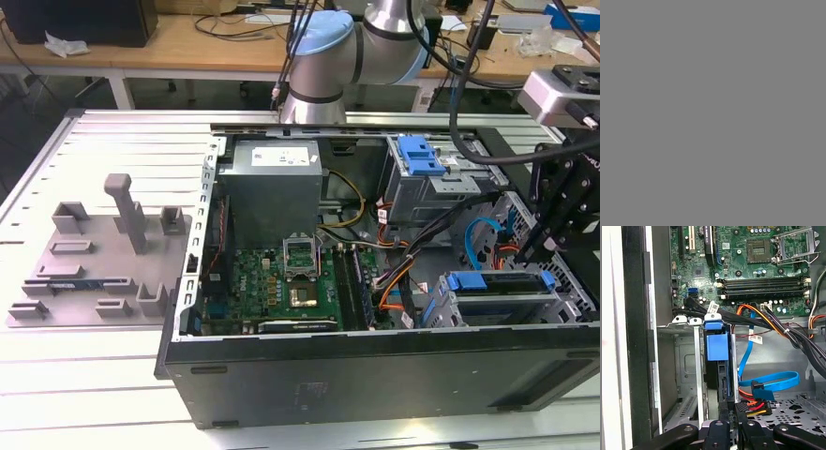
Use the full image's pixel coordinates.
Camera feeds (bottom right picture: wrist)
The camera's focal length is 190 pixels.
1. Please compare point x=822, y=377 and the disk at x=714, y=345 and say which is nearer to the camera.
the disk at x=714, y=345
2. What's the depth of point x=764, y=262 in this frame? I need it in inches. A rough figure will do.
13 in
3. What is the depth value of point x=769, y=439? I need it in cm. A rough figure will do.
9 cm
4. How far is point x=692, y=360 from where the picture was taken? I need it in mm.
344 mm
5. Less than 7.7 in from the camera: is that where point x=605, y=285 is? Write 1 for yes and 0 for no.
0
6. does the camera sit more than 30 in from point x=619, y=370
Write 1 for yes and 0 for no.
0
